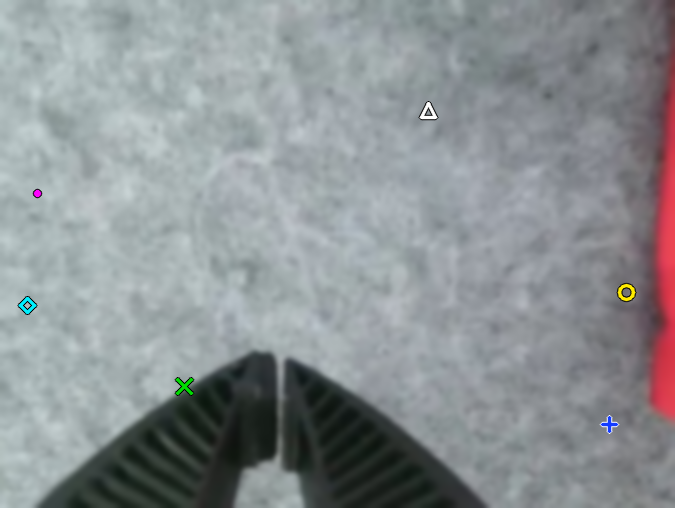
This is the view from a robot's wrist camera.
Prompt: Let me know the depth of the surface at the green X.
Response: Roughly 20.4 cm.

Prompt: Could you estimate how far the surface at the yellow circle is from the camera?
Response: Roughly 19.9 cm.

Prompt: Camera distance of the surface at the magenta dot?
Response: Roughly 18.9 cm.

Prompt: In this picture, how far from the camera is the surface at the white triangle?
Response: Roughly 18.5 cm.

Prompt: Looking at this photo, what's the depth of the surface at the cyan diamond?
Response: Roughly 19.7 cm.

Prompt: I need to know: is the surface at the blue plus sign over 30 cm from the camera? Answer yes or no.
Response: No.

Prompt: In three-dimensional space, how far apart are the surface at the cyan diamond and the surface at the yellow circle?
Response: Roughly 16.7 cm.

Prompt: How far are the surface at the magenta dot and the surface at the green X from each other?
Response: Roughly 6.7 cm.

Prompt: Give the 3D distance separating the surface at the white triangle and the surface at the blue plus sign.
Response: Roughly 10.7 cm.

